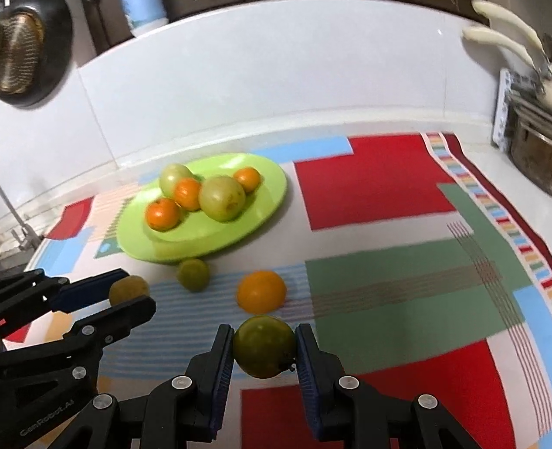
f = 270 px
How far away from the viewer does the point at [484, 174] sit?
31.4 cm
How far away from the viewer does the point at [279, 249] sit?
25.2 cm
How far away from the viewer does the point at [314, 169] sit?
35.6 cm
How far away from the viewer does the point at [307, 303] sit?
20.1 cm
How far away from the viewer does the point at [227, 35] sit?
30.6 cm
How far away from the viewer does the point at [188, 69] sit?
33.2 cm
